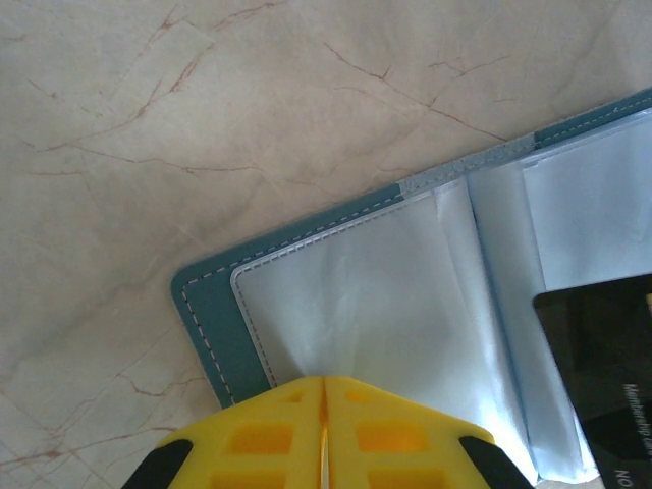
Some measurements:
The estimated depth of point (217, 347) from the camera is 8.8 cm.
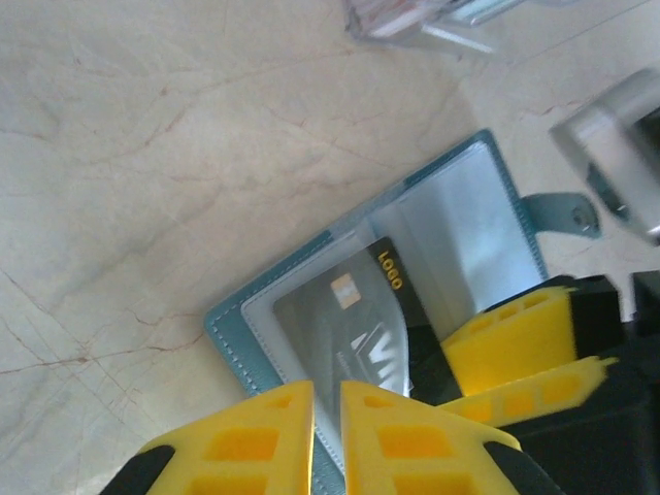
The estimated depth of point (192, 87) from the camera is 13.8 cm.
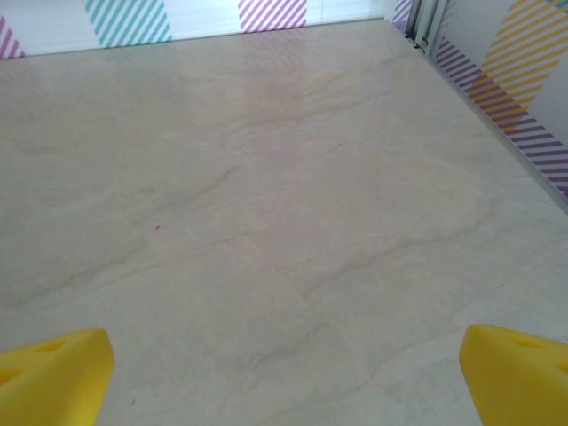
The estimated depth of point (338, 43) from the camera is 43.1 cm.
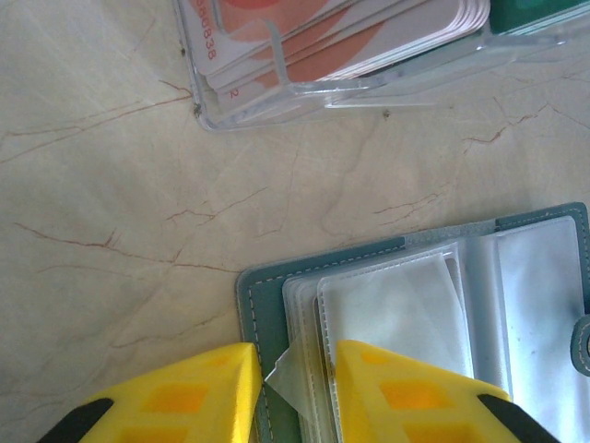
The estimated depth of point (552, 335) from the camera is 14.4 cm.
